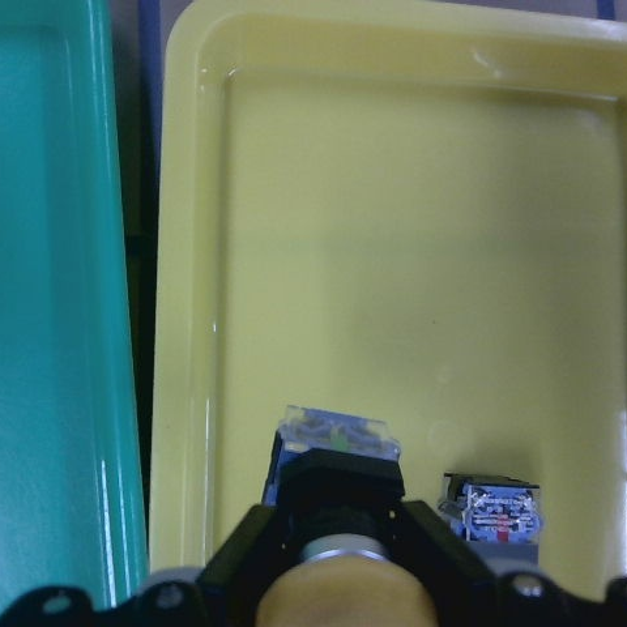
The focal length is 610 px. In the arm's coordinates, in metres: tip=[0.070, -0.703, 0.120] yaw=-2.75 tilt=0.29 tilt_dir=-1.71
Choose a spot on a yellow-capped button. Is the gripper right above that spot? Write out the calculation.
Yellow-capped button: at (335, 523)
Where the gripper would land: (282, 479)
Gap right in the image ≈ -0.005 m (measured in the arm's xy plane; from this camera angle, the point appears right of the landing spot)
Gap up in the image ≈ 0.006 m (measured in the arm's xy plane; from this camera angle, the point appears below the landing spot)
Image right, in the arm's axes = (cos(yaw), sin(yaw)) = (cos(-2.75), sin(-2.75)) = (-0.924, -0.382)
Image up, in the arm's axes = (-sin(yaw), cos(yaw)) = (0.382, -0.924)
Move = gap right × image right + gap up × image up = -0.005 × (-0.924, -0.382) + 0.006 × (0.382, -0.924) = (0.007, -0.004) m
Goal = tip + move = (0.070, -0.703) + (0.007, -0.004) = (0.077, -0.707) m
Distance to move = √(0.007² + (-0.004)²) = 0.008 m
Lined up (within 0.02 m)? 0.008 < 0.02, so yes
